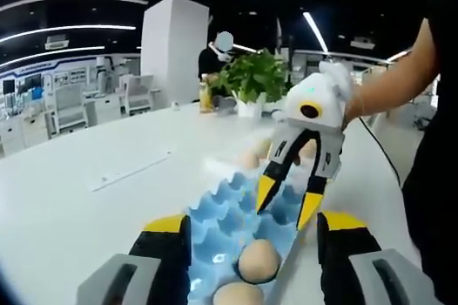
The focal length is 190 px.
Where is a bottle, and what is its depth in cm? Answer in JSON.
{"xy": [205, 96], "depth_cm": 98.0}
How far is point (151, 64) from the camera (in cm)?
307.4
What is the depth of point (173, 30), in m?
2.78
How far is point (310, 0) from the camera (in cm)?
307.5
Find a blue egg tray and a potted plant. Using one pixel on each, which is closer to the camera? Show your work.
Blue egg tray: pixel (225, 224), depth ≈ 21.2 cm
Potted plant: pixel (253, 77), depth ≈ 78.0 cm
Comparison: 21.2 < 78.0
Closer to the camera: blue egg tray
